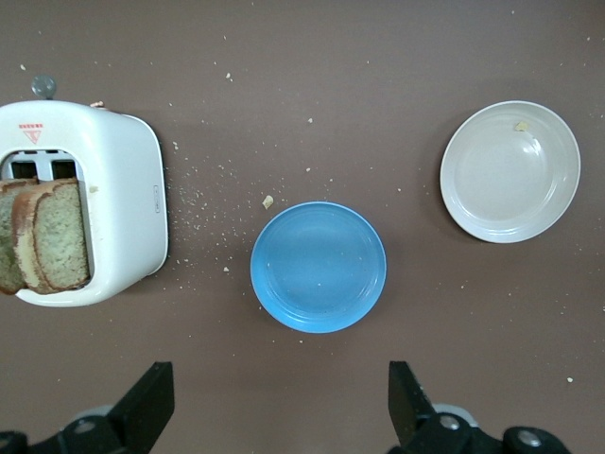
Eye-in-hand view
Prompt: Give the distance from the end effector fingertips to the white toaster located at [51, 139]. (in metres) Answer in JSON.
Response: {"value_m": 0.358}

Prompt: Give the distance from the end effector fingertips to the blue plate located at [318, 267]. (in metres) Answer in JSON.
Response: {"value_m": 0.391}

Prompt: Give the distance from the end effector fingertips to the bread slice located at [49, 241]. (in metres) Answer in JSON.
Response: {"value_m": 0.294}

